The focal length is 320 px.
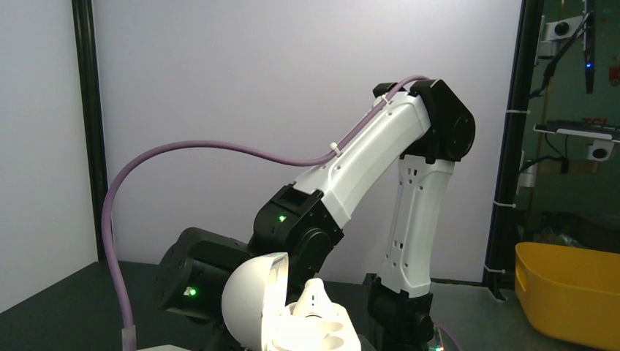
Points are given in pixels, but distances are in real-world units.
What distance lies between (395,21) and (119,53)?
0.67 m

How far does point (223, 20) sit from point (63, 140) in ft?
1.53

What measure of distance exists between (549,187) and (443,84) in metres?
0.54

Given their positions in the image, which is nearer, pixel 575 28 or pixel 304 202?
pixel 304 202

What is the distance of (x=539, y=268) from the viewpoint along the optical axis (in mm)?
713

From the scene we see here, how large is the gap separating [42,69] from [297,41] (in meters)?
0.56

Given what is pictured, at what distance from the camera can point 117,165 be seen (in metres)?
0.84

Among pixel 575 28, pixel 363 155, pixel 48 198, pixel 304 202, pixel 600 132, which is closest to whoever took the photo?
pixel 304 202

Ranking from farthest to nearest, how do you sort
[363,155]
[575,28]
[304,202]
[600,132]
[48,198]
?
1. [48,198]
2. [575,28]
3. [600,132]
4. [363,155]
5. [304,202]

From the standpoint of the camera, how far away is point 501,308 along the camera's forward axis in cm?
67.3

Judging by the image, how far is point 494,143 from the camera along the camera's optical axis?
0.72 m

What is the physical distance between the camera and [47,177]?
70.7 cm

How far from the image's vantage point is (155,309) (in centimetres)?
63.7

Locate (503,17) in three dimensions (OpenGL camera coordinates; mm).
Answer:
(407, 343, -671)

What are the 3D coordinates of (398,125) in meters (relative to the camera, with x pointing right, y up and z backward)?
(0.097, 0.060, -0.361)

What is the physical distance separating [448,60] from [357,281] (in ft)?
1.87

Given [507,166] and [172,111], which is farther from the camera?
[172,111]

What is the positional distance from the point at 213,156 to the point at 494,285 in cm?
75.0

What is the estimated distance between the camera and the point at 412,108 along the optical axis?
1.198ft

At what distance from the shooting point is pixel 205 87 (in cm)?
77.5

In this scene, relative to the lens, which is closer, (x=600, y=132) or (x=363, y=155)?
(x=363, y=155)

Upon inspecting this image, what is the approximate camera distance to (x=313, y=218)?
30.0cm

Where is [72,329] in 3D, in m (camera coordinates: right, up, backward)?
(-0.436, -0.274, -0.570)
